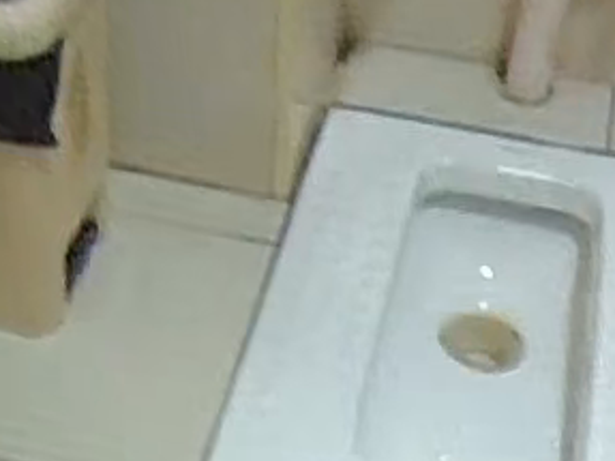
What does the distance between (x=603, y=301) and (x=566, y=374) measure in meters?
0.09

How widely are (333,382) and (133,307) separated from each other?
201mm

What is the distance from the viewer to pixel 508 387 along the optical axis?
4.315 ft

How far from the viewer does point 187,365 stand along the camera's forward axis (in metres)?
1.11

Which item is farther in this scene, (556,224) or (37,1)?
(556,224)

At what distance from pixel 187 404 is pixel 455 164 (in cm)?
40.9

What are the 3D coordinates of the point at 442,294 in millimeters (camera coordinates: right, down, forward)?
(147, 70, 1305)

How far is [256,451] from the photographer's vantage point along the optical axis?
3.321 ft

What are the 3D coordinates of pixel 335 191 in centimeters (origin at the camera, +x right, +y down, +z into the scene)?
(2.8, -3.9, 122.3)

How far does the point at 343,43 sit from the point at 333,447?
52.4 cm

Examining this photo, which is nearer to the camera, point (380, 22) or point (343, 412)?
point (343, 412)

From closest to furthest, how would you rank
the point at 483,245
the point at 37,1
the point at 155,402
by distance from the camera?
the point at 37,1, the point at 155,402, the point at 483,245

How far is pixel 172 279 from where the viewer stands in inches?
45.92

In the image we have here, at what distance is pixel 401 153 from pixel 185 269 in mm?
273

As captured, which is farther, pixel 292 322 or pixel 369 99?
pixel 369 99

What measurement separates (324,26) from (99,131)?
33.5 cm

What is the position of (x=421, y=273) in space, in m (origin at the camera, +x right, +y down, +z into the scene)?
(0.122, 0.046, 1.295)

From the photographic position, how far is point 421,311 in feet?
4.27

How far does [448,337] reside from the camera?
131.2 centimetres

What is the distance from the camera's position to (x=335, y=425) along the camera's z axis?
106.7 centimetres

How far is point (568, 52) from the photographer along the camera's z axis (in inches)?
56.59

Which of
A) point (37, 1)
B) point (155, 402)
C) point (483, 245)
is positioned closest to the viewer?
point (37, 1)

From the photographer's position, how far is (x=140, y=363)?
1.10 m
